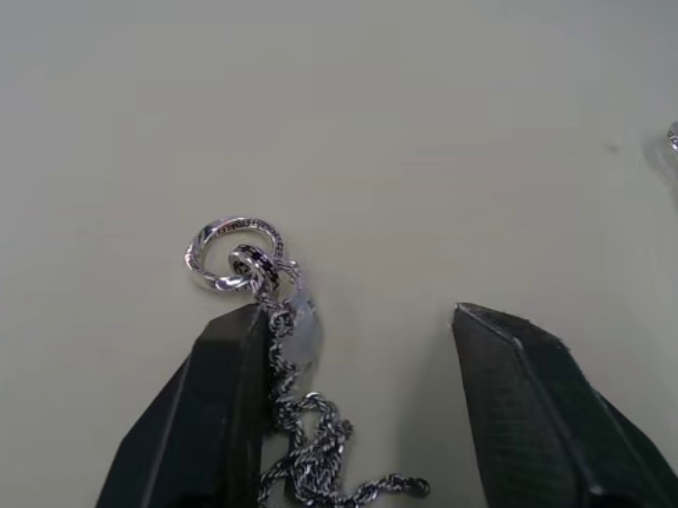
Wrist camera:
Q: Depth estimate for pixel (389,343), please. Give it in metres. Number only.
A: 0.102
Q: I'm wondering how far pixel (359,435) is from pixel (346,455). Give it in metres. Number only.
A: 0.004
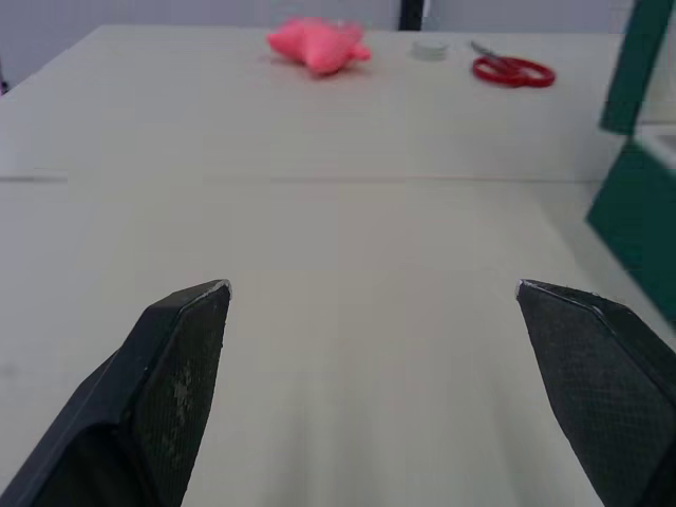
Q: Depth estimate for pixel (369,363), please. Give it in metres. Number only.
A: 0.183
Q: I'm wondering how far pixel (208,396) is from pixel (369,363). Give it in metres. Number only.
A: 0.107
